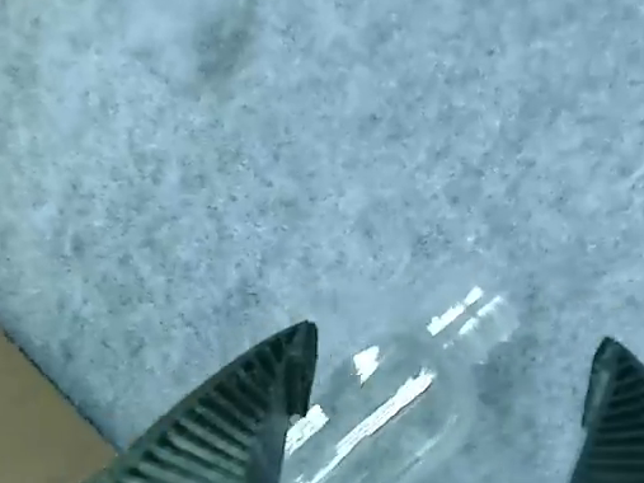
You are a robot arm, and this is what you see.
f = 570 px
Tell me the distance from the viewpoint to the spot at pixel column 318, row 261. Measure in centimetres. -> 15.5 centimetres
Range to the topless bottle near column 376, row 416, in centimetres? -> 15.5 centimetres
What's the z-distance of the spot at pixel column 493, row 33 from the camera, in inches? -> 5.3 inches
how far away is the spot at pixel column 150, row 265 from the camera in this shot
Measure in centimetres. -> 17.2 centimetres
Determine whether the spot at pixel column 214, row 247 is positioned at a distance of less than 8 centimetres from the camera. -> no
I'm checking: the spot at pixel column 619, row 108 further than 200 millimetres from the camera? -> no
